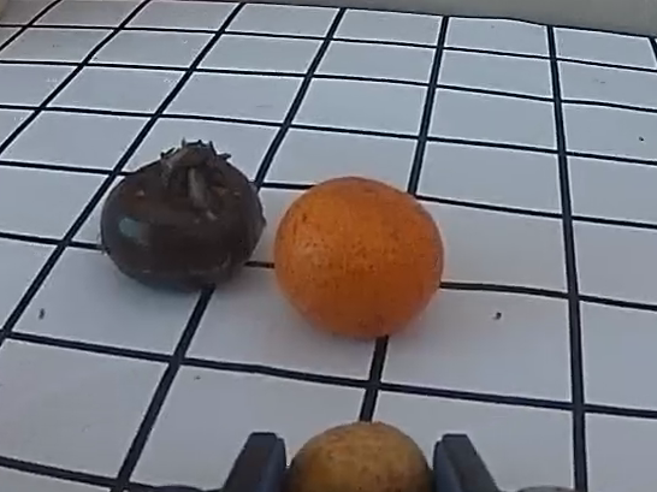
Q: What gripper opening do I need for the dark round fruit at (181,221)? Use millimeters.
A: 42 millimetres.
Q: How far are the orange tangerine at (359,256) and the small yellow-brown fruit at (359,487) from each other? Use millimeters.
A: 75 millimetres.
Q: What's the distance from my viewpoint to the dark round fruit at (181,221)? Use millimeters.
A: 223 millimetres.
